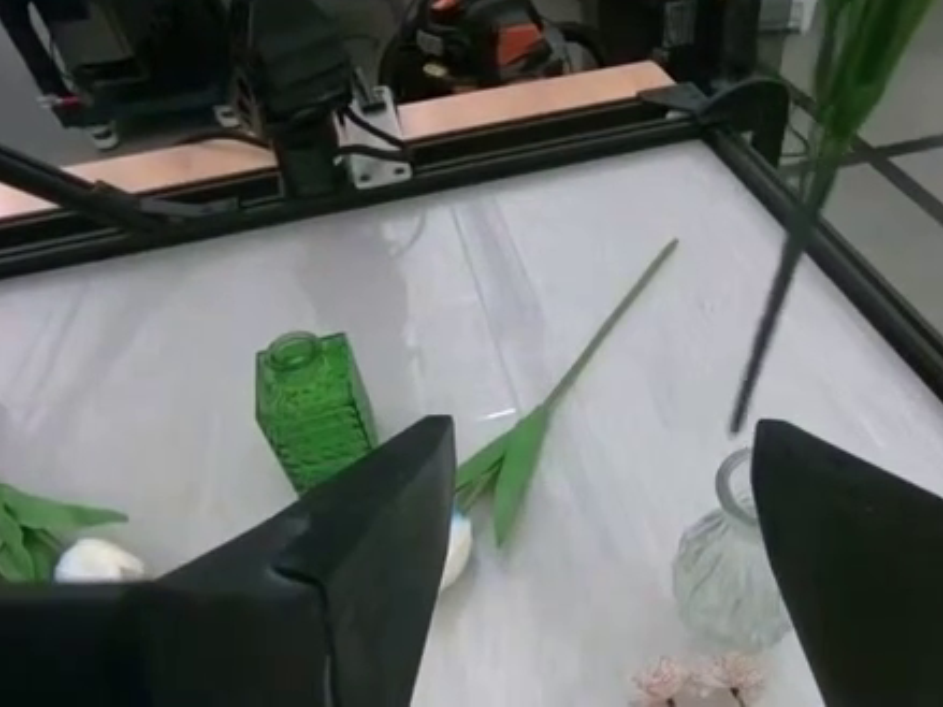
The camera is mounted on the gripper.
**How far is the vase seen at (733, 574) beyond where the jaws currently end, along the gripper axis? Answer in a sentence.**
The forward distance from the fingertips along the approach axis to the vase seen at (733, 574) is 0.139m.

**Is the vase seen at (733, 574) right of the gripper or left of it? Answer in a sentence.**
In the photo, the vase seen at (733, 574) is found to the right of the gripper.

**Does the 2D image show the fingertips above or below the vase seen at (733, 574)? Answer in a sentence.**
The fingertips appear above the vase seen at (733, 574) in the 2D image.

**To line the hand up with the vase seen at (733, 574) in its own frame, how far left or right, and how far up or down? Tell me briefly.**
Move 0.068m right and 0.145m down.

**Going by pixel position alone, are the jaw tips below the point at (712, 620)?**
No.

